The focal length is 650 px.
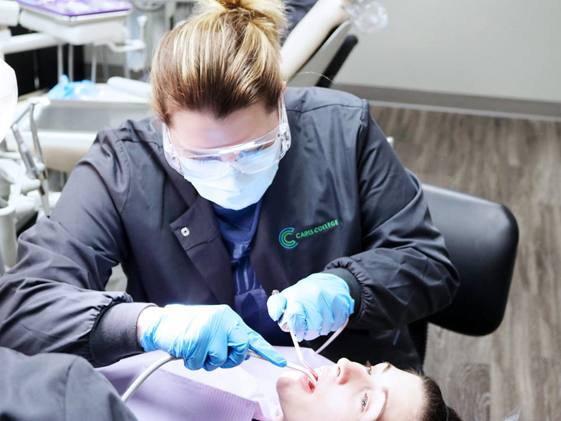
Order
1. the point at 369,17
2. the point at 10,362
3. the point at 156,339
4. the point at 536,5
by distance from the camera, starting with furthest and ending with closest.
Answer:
the point at 536,5, the point at 369,17, the point at 156,339, the point at 10,362

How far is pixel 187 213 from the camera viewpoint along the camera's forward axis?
49.6 inches

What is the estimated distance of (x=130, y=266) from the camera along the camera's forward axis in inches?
52.0

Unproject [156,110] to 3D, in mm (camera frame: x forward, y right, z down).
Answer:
(1198, -229, -186)

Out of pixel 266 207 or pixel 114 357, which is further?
pixel 266 207

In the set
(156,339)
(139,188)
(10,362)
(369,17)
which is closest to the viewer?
(10,362)

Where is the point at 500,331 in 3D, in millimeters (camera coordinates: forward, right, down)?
(2540, 851, 468)

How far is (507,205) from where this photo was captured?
336cm

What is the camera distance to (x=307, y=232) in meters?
1.32

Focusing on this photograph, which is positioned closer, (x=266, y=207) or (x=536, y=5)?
(x=266, y=207)

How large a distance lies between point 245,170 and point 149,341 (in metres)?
0.35

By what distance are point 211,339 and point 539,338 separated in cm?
187

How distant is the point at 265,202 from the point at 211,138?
0.72 ft

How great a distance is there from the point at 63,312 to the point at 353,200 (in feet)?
1.98

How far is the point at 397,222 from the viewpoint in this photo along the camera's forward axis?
134 centimetres

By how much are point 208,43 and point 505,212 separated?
2.55 feet

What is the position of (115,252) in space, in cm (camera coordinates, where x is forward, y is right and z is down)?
(124, -32, 8)

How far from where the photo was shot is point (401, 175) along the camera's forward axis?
1.37 metres

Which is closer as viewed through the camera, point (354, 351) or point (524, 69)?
point (354, 351)

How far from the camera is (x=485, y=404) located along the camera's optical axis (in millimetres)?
2151

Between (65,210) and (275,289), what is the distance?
437 millimetres

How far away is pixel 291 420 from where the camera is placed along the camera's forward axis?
1.14m

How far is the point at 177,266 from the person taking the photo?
4.22 ft
